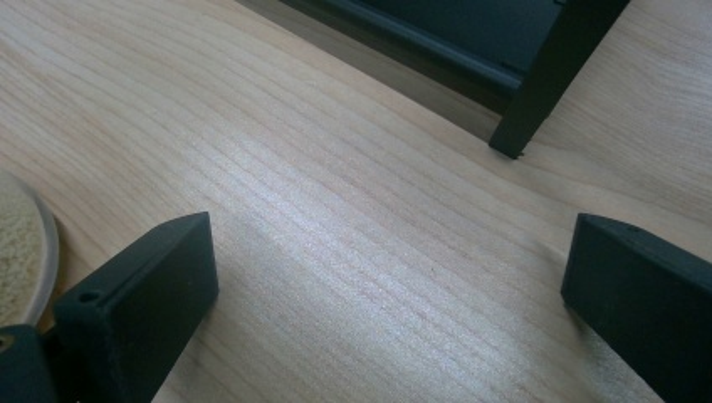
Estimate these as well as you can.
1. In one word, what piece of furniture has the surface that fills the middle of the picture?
Table
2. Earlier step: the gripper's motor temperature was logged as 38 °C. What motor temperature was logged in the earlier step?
The logged motor temperature was 38 °C.
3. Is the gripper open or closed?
The gripper is open.
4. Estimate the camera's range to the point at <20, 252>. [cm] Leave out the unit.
10.7
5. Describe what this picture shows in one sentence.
Two dark gripper jaws reach over a pale wood-grain surface, with part of a round, pale-rimmed object holding something beige at the left edge and part of a dark object with a leg-like bar at the top.
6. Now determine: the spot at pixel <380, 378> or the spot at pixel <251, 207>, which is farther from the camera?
spot at pixel <251, 207>
